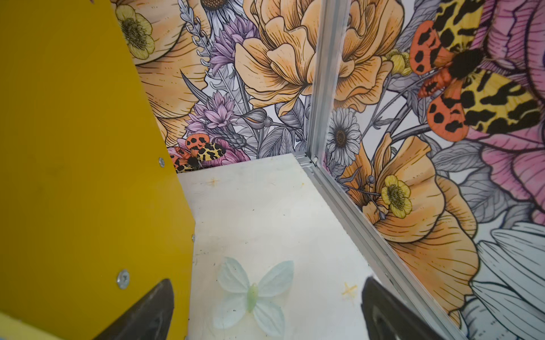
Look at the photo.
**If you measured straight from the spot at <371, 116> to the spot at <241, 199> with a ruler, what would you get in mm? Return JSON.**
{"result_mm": 271}

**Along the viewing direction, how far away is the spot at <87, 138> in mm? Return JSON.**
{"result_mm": 113}

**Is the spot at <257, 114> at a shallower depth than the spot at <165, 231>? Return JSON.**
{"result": false}

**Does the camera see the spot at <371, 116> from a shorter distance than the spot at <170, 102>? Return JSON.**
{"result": true}

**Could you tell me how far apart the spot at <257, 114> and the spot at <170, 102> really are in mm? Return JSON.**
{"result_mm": 180}

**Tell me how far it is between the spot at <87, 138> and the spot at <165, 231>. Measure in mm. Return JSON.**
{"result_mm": 108}

